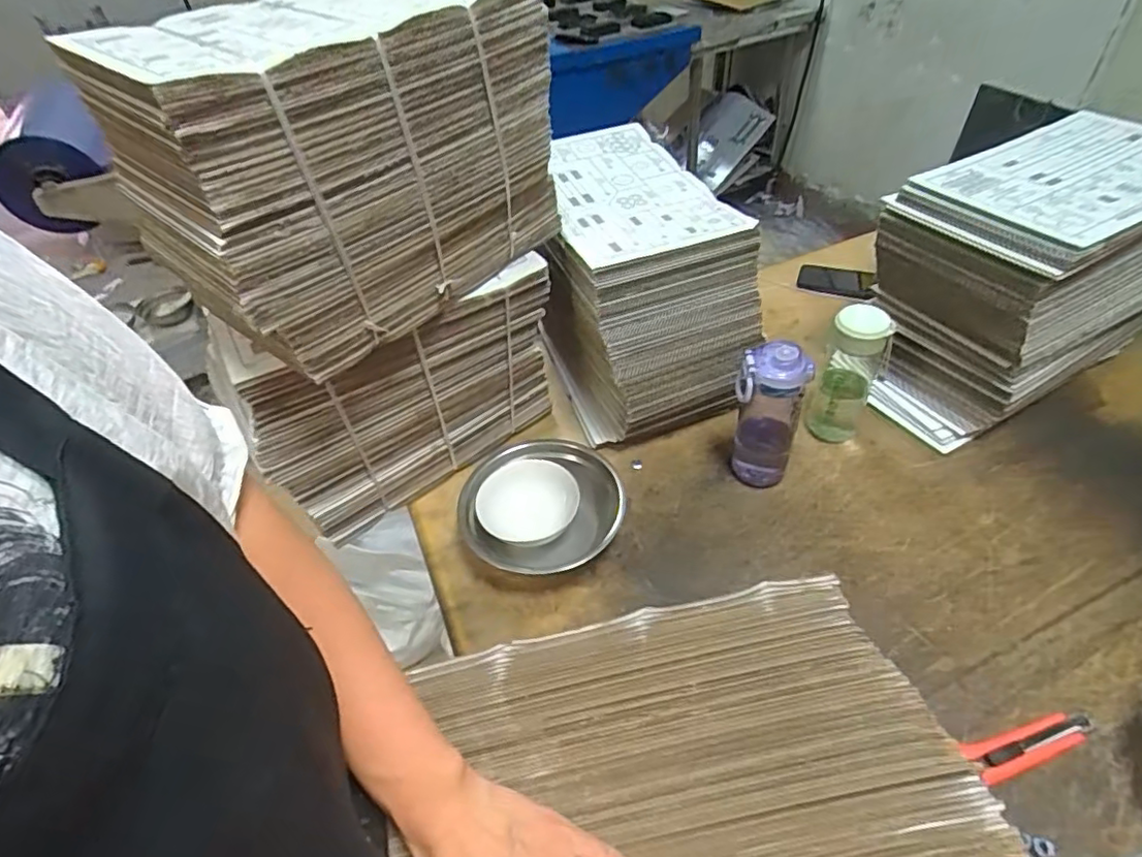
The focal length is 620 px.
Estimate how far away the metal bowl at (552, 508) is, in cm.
81.1
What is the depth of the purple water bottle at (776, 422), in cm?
81.3
